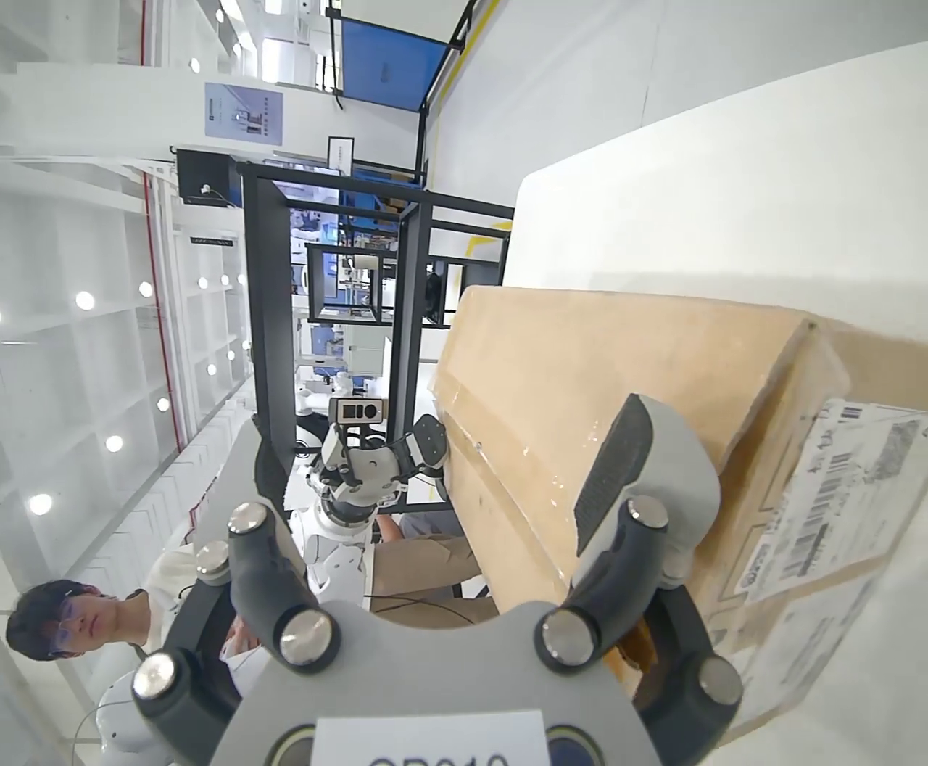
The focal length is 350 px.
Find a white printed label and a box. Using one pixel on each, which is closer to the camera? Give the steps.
White printed label: at (488, 738), depth ≈ 4.4 cm
Box: at (807, 413), depth ≈ 9.6 cm
Compare the depths: 4.4 < 9.6
Answer: white printed label
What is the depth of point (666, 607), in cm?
7.5
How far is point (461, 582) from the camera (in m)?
1.019
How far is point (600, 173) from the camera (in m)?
0.395
